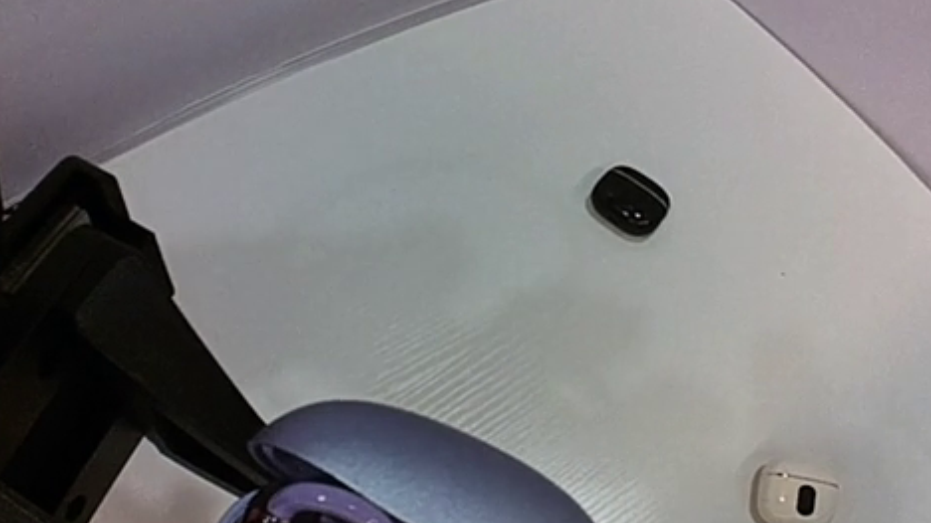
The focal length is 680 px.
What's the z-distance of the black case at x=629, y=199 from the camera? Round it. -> Around 0.47 m.
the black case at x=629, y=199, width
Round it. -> Around 0.05 m.
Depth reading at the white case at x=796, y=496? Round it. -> Around 0.37 m.
